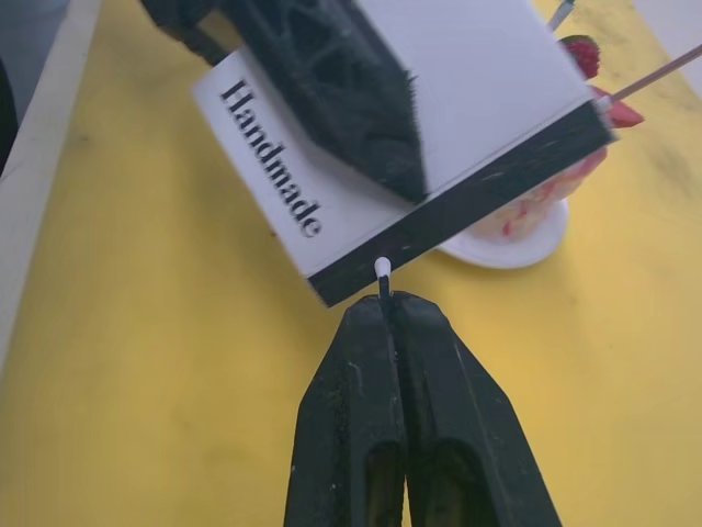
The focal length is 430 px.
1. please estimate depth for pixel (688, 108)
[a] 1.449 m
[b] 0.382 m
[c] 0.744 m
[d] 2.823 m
b
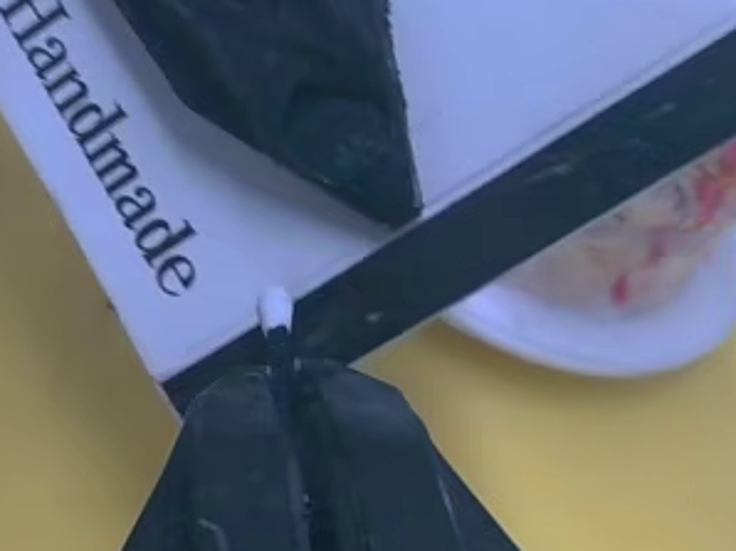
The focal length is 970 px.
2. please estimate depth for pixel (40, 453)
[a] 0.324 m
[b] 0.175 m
b
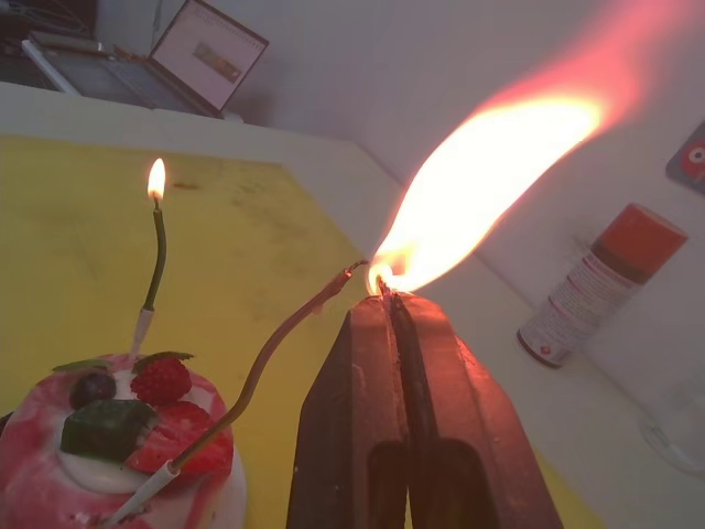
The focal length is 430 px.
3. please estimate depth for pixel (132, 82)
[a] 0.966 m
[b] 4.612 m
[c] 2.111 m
a
